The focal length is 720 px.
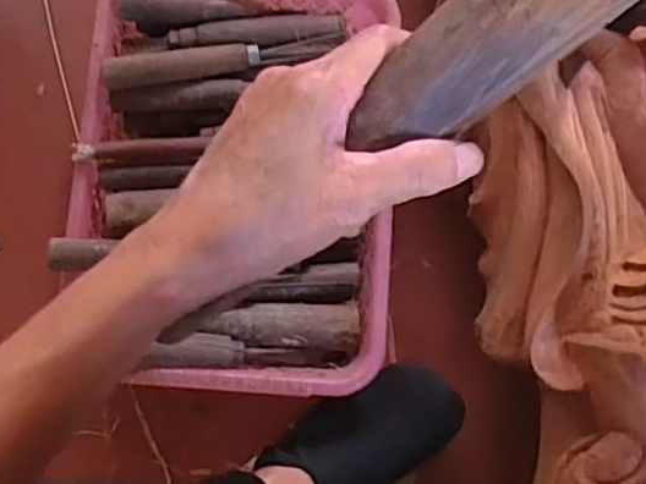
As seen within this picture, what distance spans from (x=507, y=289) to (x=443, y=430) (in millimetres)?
126

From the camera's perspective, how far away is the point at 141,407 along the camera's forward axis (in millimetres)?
574

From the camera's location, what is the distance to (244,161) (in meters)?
0.264

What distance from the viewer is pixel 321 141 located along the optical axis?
270mm

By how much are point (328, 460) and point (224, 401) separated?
0.408 feet

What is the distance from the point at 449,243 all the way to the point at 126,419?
11.83 inches

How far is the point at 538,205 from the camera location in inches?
18.56

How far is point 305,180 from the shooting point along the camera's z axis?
0.873 ft

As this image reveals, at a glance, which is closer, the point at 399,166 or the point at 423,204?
the point at 399,166

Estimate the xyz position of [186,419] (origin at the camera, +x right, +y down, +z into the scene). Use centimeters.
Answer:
(-11.1, 14.5, 58.5)

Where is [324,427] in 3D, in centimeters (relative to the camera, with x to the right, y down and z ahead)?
(0.1, 13.6, 52.9)

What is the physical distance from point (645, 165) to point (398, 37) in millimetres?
146

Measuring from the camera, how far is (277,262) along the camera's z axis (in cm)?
26.5

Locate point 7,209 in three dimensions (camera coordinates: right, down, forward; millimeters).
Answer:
(-271, -28, 614)

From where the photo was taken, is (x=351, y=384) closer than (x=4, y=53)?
Yes

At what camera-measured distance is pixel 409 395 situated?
0.536 metres

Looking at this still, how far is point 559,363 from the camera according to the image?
0.453 metres

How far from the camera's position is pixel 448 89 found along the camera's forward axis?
0.924ft

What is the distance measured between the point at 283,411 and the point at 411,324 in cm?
13.3

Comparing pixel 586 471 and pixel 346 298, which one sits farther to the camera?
pixel 346 298

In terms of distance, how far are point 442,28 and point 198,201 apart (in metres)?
0.114

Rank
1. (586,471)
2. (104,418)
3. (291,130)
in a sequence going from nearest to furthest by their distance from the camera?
(291,130) < (586,471) < (104,418)

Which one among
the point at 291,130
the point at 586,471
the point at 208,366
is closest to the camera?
the point at 291,130
